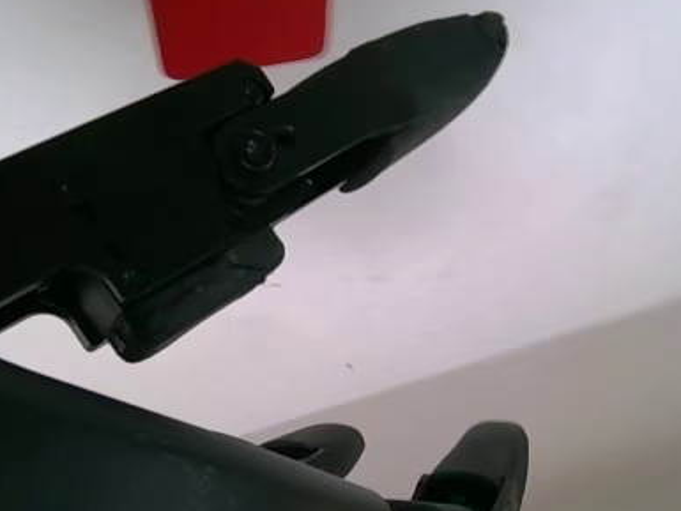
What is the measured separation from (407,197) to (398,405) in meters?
0.333

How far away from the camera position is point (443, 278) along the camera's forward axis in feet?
1.528

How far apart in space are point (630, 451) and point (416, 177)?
23.62 inches

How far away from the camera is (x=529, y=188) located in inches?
15.77

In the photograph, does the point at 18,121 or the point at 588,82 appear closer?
the point at 18,121

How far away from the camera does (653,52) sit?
1.077 feet

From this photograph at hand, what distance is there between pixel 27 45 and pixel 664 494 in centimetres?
81.0

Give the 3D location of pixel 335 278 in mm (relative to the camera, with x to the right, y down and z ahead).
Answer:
(-3, 14, 425)

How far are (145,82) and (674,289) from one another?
52.1cm

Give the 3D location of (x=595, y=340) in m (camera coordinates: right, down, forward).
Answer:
(0.246, 0.082, 0.666)

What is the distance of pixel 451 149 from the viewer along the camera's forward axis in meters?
0.348

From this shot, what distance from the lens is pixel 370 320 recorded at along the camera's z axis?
0.489m

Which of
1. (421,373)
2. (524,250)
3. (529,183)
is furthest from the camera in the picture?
(421,373)

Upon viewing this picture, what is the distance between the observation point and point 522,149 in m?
0.367

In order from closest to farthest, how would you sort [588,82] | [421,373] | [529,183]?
[588,82]
[529,183]
[421,373]

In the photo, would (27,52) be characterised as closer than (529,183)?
Yes

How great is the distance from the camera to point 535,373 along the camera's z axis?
0.691 metres

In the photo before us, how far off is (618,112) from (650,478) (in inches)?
23.12

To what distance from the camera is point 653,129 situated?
38.6 centimetres

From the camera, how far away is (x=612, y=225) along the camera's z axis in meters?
0.473

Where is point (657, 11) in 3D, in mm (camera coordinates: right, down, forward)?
(135, -104, 306)

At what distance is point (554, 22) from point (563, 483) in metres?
0.653

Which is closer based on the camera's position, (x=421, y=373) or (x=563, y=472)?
(x=421, y=373)
